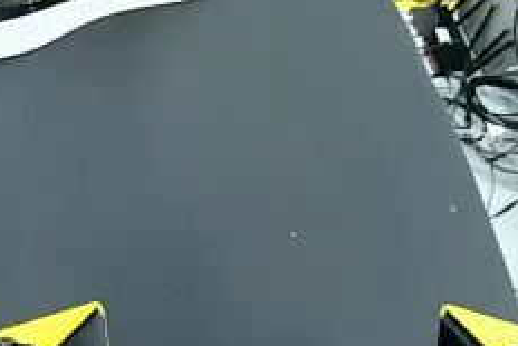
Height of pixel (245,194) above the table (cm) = 0
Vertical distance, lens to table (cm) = 31
